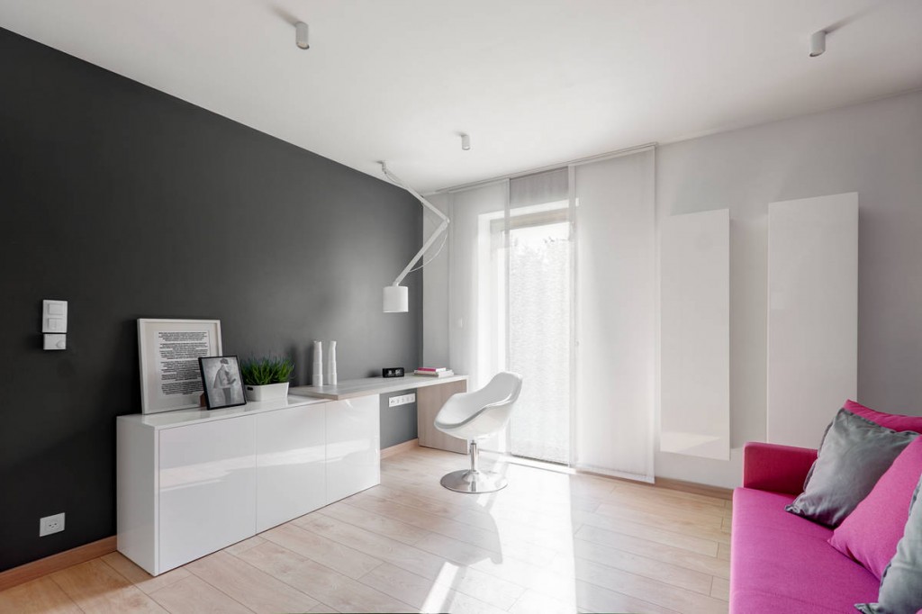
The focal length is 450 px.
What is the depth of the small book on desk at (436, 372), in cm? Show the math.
Opposite edges: (413, 372), (453, 373)
Real size ≈ 36.4 cm
Size in pixels = √((453 - 413)² + (373 - 372)²) = 40 px
Distance from the camera = focal length · real size / size in pixels = 450 · 36.4 / 40 = 409.5 cm
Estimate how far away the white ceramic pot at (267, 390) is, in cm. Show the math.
Opposite edges: (246, 394), (288, 391)
Real size ≈ 27.1 cm
Size in pixels = √((288 - 246)² + (394 - 391)²) = 42 px
Distance from the camera = focal length · real size / size in pixels = 450 · 27.1 / 42 = 290.4 cm
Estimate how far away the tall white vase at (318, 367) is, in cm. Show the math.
Opposite edges: (317, 340), (317, 387)
Real size ≈ 35.2 cm
Size in pixels = 387 - 340 = 47 px
Distance from the camera = focal length · real size / size in pixels = 450 · 35.2 / 47 = 337.0 cm
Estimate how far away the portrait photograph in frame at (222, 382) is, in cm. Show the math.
Opposite edges: (218, 355), (226, 408)
Real size ≈ 31.1 cm
Size in pixels = √((226 - 218)² + (408 - 355)²) = 54 px
Distance from the camera = focal length · real size / size in pixels = 450 · 31.1 / 54 = 259.2 cm
